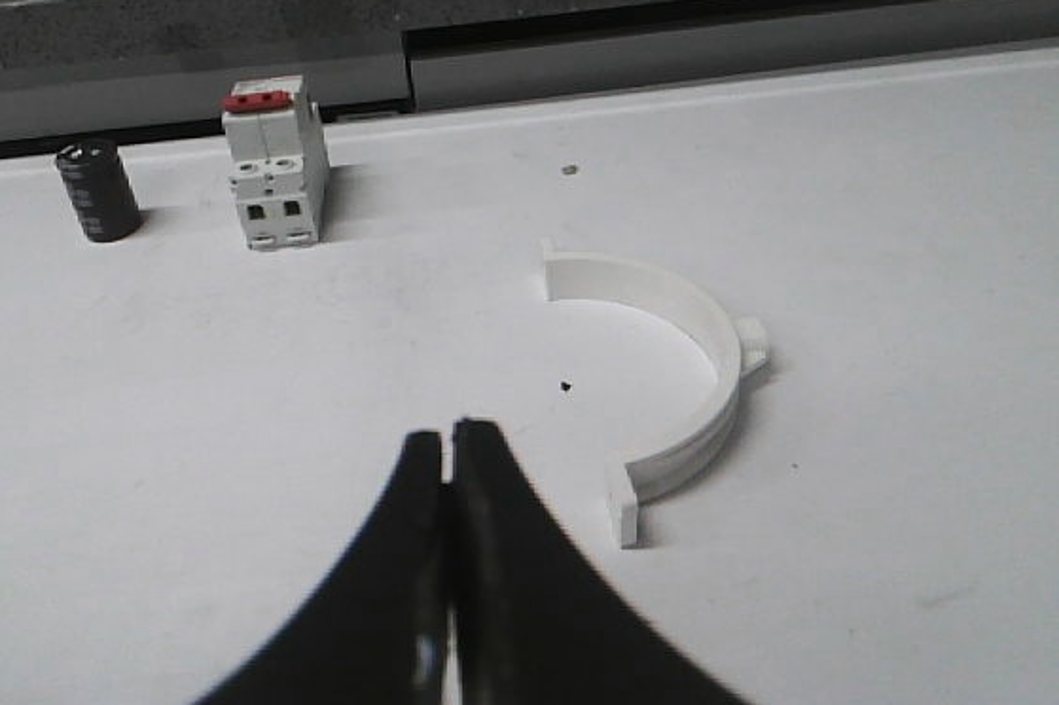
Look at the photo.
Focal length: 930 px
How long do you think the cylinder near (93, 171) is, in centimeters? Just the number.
5.3
